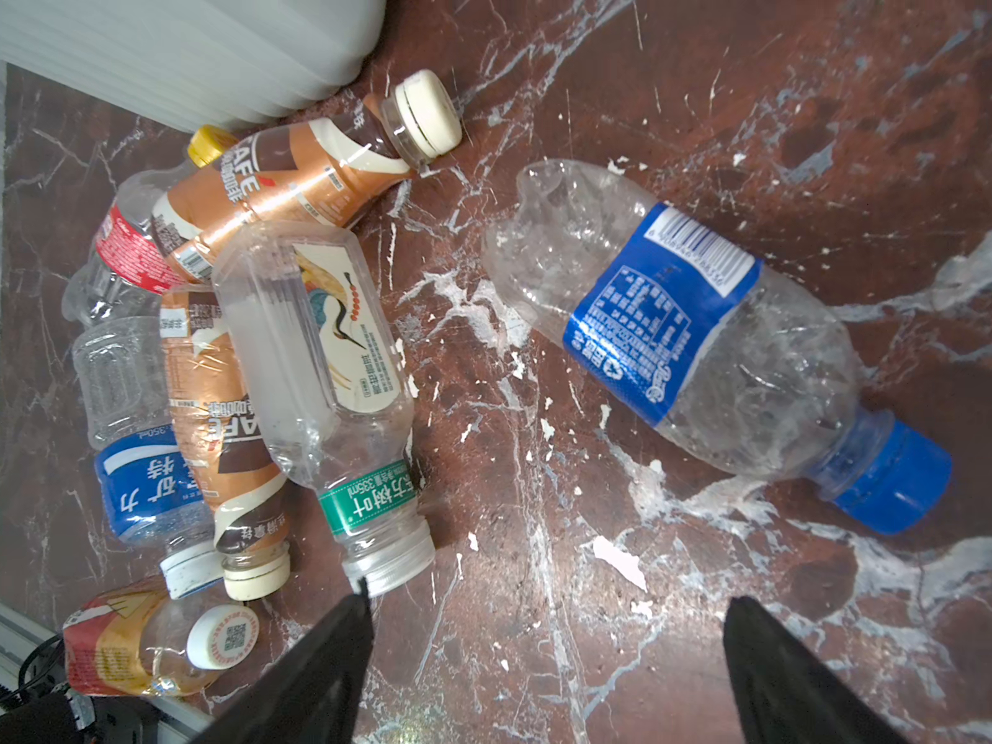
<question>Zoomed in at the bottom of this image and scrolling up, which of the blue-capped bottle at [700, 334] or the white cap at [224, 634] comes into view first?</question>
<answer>the white cap</answer>
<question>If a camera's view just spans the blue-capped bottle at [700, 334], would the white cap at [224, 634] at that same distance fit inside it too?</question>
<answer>yes</answer>
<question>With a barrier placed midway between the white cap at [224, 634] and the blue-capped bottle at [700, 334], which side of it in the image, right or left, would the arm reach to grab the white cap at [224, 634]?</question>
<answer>left</answer>
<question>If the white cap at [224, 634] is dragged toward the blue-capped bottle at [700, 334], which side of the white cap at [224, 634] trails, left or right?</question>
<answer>left</answer>
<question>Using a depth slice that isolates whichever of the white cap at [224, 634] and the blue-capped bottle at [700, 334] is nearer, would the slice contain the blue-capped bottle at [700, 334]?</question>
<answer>yes</answer>
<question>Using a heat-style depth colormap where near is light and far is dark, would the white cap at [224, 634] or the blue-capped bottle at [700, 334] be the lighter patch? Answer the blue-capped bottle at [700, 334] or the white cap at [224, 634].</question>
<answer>the blue-capped bottle</answer>
